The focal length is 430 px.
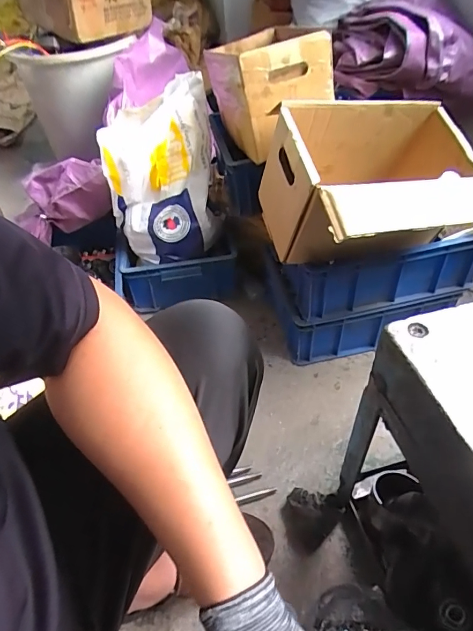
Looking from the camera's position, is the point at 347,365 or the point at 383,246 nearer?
the point at 383,246

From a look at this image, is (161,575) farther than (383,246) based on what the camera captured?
No

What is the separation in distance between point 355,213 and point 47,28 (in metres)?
1.094

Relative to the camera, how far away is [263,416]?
895 millimetres

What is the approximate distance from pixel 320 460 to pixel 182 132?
74.2 cm

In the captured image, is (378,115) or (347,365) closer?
(378,115)

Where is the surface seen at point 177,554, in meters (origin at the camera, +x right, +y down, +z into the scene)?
(-0.041, 0.166, 0.299)

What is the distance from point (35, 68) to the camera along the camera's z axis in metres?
1.255

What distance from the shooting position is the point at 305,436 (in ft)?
2.826

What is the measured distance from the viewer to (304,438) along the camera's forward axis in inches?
33.78

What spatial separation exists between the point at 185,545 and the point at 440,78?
1.100 m

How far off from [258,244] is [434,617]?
80.0 cm

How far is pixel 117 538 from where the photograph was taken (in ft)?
1.357

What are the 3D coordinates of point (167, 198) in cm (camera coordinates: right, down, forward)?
(-16.1, -27.2, 99.8)

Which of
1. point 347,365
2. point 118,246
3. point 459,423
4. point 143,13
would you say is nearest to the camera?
point 459,423

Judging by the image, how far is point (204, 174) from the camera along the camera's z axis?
1.006 meters

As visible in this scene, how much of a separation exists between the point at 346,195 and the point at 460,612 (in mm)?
604

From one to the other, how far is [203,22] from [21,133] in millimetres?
941

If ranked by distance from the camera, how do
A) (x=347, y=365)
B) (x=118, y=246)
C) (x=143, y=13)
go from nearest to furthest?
(x=347, y=365), (x=118, y=246), (x=143, y=13)

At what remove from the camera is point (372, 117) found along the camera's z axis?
29.59 inches

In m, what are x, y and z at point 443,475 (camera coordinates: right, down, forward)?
(0.216, 0.167, 0.449)

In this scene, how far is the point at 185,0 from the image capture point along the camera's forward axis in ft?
5.194

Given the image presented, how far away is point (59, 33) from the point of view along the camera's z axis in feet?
3.975
